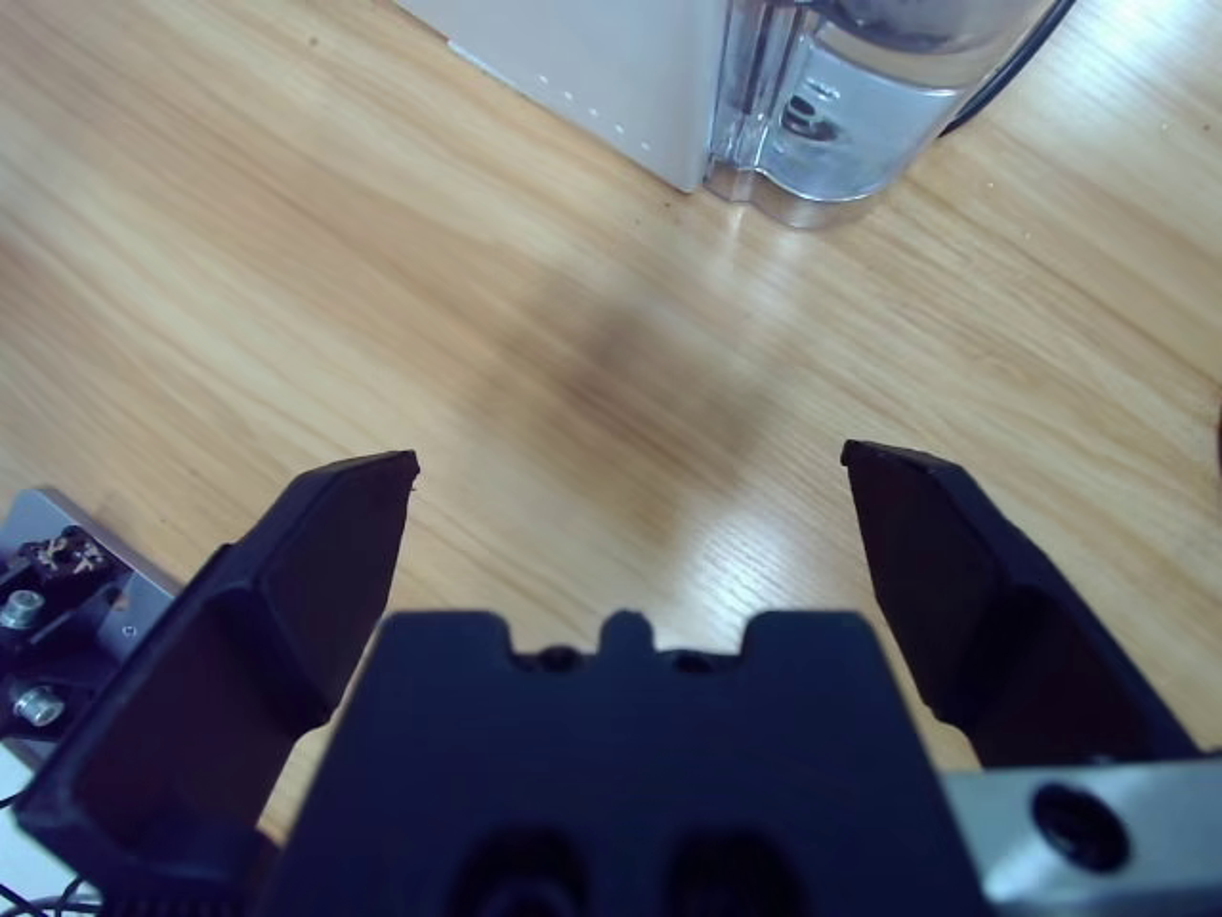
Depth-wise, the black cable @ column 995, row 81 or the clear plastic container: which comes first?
the clear plastic container
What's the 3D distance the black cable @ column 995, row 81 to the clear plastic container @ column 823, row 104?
0.124 meters
